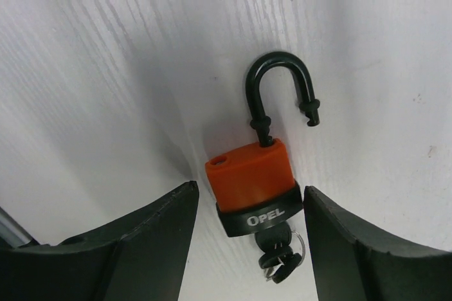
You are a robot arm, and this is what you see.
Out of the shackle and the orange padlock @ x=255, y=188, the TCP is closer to the orange padlock.
